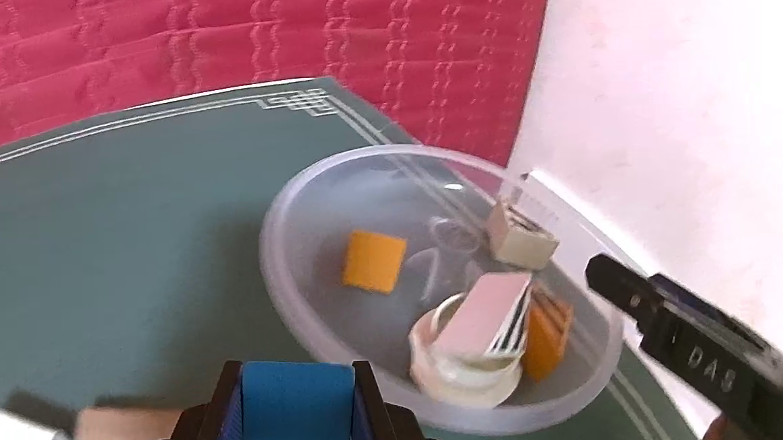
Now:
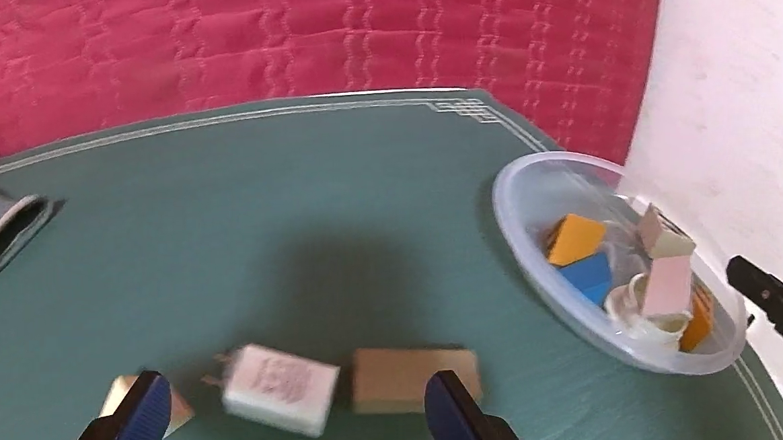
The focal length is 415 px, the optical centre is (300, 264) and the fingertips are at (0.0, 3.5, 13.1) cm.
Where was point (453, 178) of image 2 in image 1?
[269, 184]
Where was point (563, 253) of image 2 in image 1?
[358, 274]
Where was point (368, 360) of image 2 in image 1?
[89, 424]
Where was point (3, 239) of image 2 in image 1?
out of view
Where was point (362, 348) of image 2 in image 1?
[88, 409]
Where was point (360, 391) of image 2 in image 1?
out of view
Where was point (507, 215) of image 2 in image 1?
[278, 237]
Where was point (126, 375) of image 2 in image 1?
out of view
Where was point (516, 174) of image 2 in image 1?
[310, 181]
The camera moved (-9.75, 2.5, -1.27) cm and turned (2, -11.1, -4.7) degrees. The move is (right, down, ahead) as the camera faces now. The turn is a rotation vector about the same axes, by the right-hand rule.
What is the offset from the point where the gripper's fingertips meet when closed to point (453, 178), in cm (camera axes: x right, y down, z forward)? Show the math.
Match in image 1: (269, 184)
Lens distortion: too large to triangulate
Depth ~ 32.5 cm
Right of the camera ~ 12.7 cm
Down from the camera ~ -7.2 cm
From the fingertips = (right, down, depth) - fingertips = (12.7, -7.2, 32.5) - (0.0, 3.5, 13.1) = (12.7, -10.7, 19.4) cm
Would closing now pinch that exact spot? no
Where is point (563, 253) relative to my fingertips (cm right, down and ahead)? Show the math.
Match in image 1: (358, 274)
Lens distortion: too large to triangulate
Depth ~ 23.7 cm
Right of the camera ~ 17.5 cm
Down from the camera ~ -0.7 cm
From the fingertips = (right, down, depth) - fingertips = (17.5, -0.7, 23.7) - (0.0, 3.5, 13.1) = (17.5, -4.2, 10.6) cm
Would closing now pinch that exact spot? no
